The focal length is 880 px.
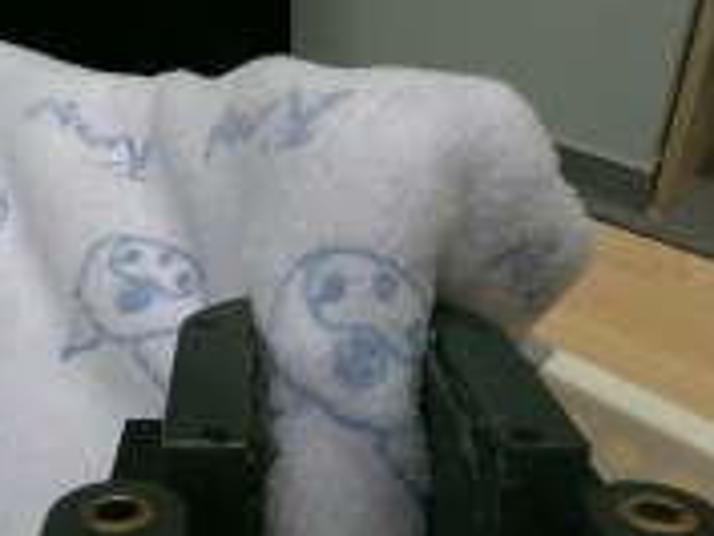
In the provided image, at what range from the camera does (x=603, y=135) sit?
1.422 meters

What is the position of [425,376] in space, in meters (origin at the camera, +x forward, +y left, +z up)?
(0.095, -0.007, -0.012)

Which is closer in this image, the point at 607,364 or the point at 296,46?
the point at 607,364

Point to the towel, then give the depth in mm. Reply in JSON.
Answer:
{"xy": [352, 380], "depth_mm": 91}

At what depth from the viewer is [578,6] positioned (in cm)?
132.3

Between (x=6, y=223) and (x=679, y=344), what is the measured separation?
301 mm

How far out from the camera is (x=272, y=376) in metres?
0.094

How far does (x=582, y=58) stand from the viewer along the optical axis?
4.479 feet

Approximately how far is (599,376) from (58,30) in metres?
1.125

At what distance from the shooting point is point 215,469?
0.074 m

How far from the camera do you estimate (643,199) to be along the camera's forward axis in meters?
1.455

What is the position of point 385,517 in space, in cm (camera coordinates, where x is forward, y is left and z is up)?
(8.8, -0.3, -2.5)

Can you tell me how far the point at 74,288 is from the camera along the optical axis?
5.08 inches

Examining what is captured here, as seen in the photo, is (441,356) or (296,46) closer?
(441,356)

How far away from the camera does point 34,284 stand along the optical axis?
0.132m

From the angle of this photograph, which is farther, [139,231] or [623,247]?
[623,247]

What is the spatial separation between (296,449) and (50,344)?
53mm

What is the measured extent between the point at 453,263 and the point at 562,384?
14.5 centimetres
